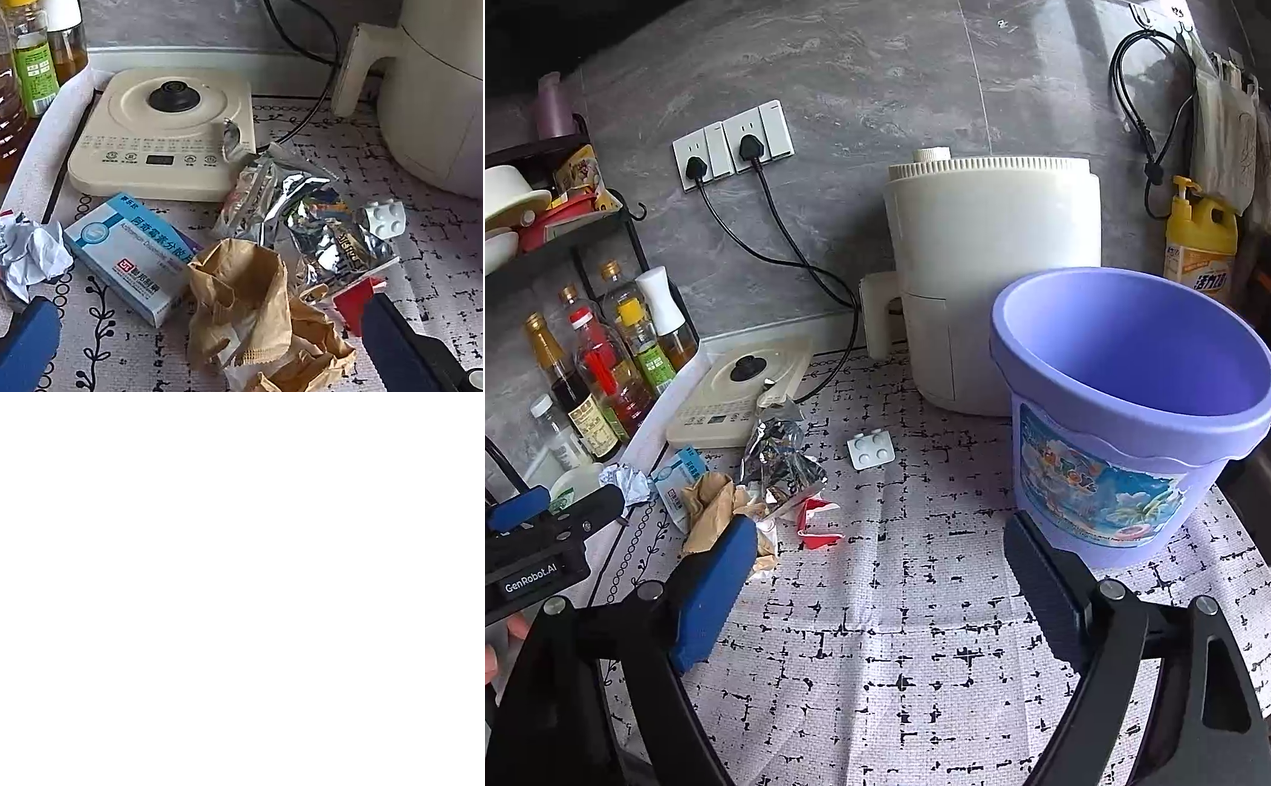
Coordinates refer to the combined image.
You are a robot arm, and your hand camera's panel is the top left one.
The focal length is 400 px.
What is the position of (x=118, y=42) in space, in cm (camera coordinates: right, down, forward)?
(-15.7, -19.9, 47.3)

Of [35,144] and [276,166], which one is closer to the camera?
[276,166]

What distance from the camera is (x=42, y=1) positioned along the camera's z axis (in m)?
0.354

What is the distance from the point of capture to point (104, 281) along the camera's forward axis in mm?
274

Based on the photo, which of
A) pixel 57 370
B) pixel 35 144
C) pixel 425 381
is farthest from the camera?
pixel 35 144

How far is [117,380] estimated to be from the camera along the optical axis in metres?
0.227

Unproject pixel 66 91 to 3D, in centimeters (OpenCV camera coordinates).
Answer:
(-19.5, -11.8, 41.0)

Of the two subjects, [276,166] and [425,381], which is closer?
[425,381]

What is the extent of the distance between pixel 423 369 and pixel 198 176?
0.901 feet

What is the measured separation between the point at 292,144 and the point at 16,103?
0.288 m

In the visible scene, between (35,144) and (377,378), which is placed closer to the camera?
(377,378)

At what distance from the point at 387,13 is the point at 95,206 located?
43.2 cm

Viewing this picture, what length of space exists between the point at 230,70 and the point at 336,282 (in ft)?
1.067

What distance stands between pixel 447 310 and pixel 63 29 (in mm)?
467

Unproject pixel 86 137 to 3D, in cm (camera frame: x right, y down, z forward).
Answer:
(-15.0, -5.7, 36.5)

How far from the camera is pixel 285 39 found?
0.473 m

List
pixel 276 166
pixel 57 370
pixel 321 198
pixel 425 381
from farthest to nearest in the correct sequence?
pixel 276 166
pixel 321 198
pixel 57 370
pixel 425 381

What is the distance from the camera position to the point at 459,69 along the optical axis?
30.6 centimetres

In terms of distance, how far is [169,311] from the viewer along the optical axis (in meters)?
0.257

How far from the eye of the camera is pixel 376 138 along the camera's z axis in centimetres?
45.5

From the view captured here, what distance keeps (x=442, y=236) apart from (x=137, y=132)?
1.029 ft

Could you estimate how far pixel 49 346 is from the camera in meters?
0.097

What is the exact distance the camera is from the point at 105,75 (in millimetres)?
483
